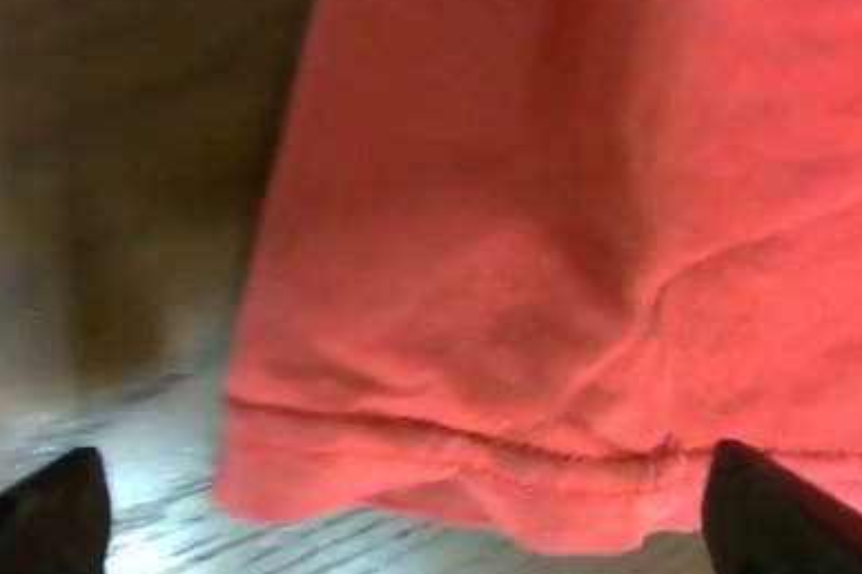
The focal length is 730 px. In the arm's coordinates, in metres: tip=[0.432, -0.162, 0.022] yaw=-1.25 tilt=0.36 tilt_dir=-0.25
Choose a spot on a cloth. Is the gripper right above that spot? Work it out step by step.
Cloth: at (691, 199)
Going straight down, the gripper lands at: (365, 420)
Error right in the picture: about 0.059 m
Error up in the picture: about 0.037 m
Picture right, in the arm's axes = (cos(yaw), sin(yaw)) = (cos(-1.25), sin(-1.25)) = (0.315, -0.949)
Picture up, in the arm's axes = (-sin(yaw), cos(yaw)) = (0.949, 0.315)
Move = error right * picture right + error up * picture up = 0.059 * (0.315, -0.949) + 0.037 * (0.949, 0.315) = (0.054, -0.044) m
Goal = tip + move = (0.432, -0.162) + (0.054, -0.044) = (0.486, -0.206) m
Length of the move = sqrt(0.054^2 + (-0.044)^2) = 0.070 m
Lined up (within 0.02 m)? 0.070 >= 0.02, so no
